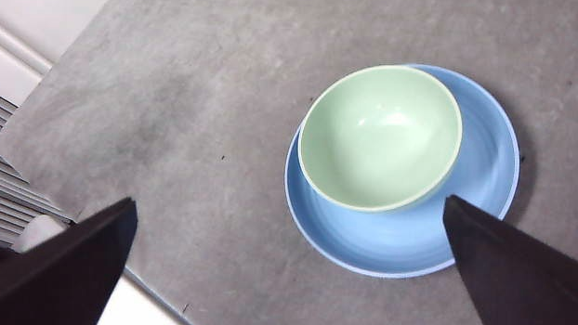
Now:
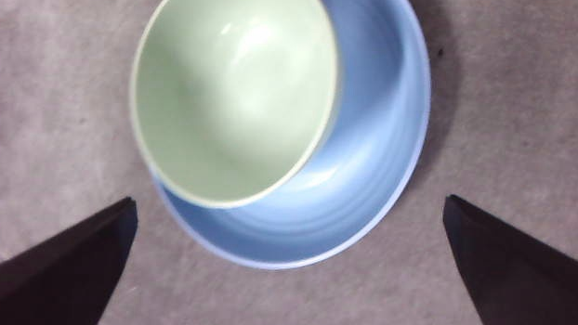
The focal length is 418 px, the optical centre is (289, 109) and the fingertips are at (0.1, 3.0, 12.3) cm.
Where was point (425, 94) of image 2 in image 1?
[513, 177]
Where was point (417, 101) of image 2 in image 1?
[506, 182]
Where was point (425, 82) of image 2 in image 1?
[513, 170]
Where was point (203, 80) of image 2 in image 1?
[341, 141]
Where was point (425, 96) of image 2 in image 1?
[513, 179]
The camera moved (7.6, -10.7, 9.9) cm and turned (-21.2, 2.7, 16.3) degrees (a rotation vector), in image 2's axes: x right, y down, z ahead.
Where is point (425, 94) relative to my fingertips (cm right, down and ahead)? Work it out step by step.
Match in image 1: (513, 177)
Lens distortion: small
With the camera's turn undone = (513, 177) rotated by (21.2, -2.7, -16.3) degrees = (484, -42)
Disparity in y = -42 - 94 = -136 px
Pixels from centre = -42 - 109 = -151 px
Depth = (focal length × move down - pixels from centre × move ahead) / disparity = (418 × (-10.7) - (-151) × 9.9) / (-136) = (-4472.6 - (-1494.9)) / (-136) = -2977.7 / (-136) = 21.9 cm
Right of the camera = (x - centre x) × depth / focal length = (425 - 289) × 21.9 / 418 = 7.1 cm
Down from the camera = (y - centre y) × depth / focal length = (94 - 109) × 21.9 / 418 = -0.8 cm
From the fingertips = (right, down, depth) - fingertips = (7.1, -0.8, 21.9) - (0.1, 3.0, 12.3) = (7.0, -3.8, 9.6) cm
Would the fingertips close on that exact spot? no
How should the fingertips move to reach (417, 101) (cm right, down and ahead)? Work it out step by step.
Match in image 1: (506, 182)
Lens distortion: small
With the camera's turn undone = (506, 182) rotated by (21.2, -2.7, -16.3) degrees = (477, -35)
Disparity in y = -35 - 101 = -136 px
Pixels from centre = -35 - 109 = -144 px
Depth = (focal length × move down - pixels from centre × move ahead) / disparity = (418 × (-10.7) - (-144) × 9.9) / (-136) = (-4472.6 - (-1425.6)) / (-136) = -3047 / (-136) = 22.4 cm
Right of the camera = (x - centre x) × depth / focal length = (417 - 289) × 22.4 / 418 = 6.9 cm
Down from the camera = (y - centre y) × depth / focal length = (101 - 109) × 22.4 / 418 = -0.4 cm
From the fingertips = (right, down, depth) - fingertips = (6.9, -0.4, 22.4) - (0.1, 3.0, 12.3) = (6.8, -3.4, 10.1) cm
Would the fingertips close on that exact spot? no
